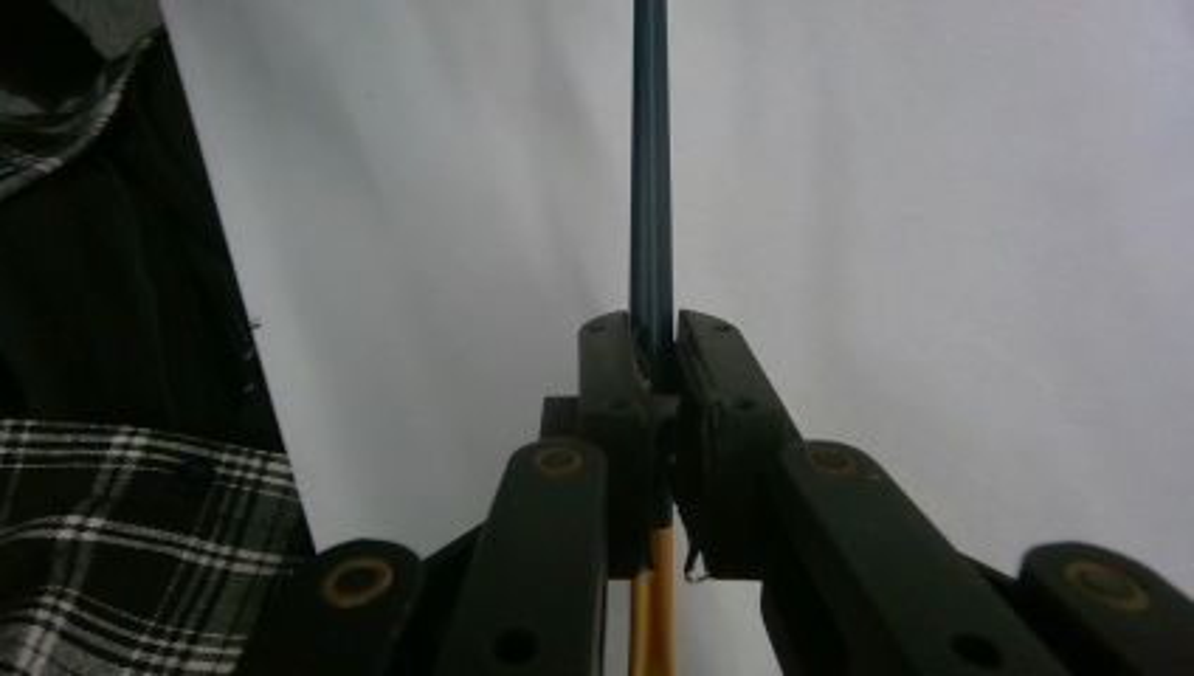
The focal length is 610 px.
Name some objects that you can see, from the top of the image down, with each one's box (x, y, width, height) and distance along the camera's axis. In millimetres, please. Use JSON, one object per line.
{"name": "black plaid cloth", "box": [0, 34, 158, 166], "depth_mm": 246}
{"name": "black plaid cloth", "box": [0, 420, 307, 256], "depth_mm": 186}

